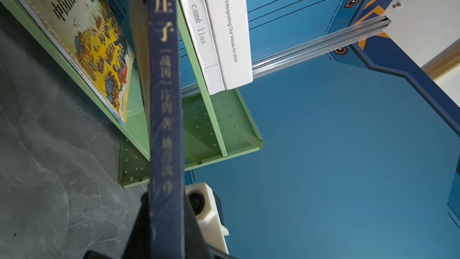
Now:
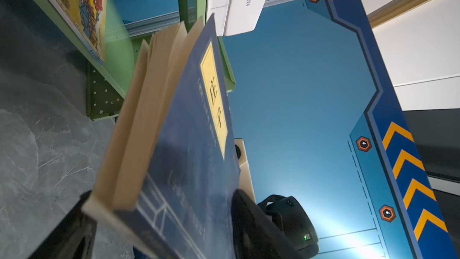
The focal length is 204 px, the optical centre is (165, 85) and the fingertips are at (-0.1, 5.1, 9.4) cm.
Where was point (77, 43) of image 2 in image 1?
[103, 108]
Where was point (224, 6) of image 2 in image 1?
[215, 64]
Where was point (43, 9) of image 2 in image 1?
[78, 84]
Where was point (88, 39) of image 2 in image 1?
[111, 104]
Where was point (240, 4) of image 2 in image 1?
[228, 61]
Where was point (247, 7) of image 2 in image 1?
[236, 63]
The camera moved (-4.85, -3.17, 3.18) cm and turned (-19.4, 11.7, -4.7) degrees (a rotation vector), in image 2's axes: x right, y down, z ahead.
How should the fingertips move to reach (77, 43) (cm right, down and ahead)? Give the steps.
Same point in image 1: (103, 108)
Lens distortion: small
Corrected for the turn = (103, 108) rotated by (19.4, -11.7, 4.7) degrees = (52, 29)
Parallax in x = 52 - 77 = -25 px
Pixels from centre = 52 - 165 = -113 px
Depth = (focal length × move right - pixels from centre × move ahead) / parallax = (204 × (-4.85) - (-113) × 3.18) / (-25) = (-989.4 - (-359.34)) / (-25) = -630.06 / (-25) = 25.2 cm
Right of the camera ≈ -10.9 cm
Down from the camera ≈ -4.9 cm
Offset = (right, down, depth) - fingertips = (-10.9, -4.9, 25.2) - (-0.1, 5.1, 9.4) = (-10.8, -10.0, 15.8) cm
Would closing now pinch that exact spot? no
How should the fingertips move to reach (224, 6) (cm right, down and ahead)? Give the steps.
Same point in image 1: (215, 64)
Lens distortion: small
Corrected for the turn = (215, 64) rotated by (19.4, -11.7, 4.7) degrees = (179, -7)
Parallax in x = 179 - 224 = -45 px
Pixels from centre = 179 - 165 = 14 px
Depth = (focal length × move right - pixels from centre × move ahead) / parallax = (204 × (-4.85) - 14 × 3.18) / (-45) = (-989.4 - 44.52) / (-45) = -1033.92 / (-45) = 23.0 cm
Right of the camera ≈ 6.6 cm
Down from the camera ≈ -8.4 cm
Offset = (right, down, depth) - fingertips = (6.6, -8.4, 23.0) - (-0.1, 5.1, 9.4) = (6.7, -13.5, 13.6) cm
Would closing now pinch that exact spot? no
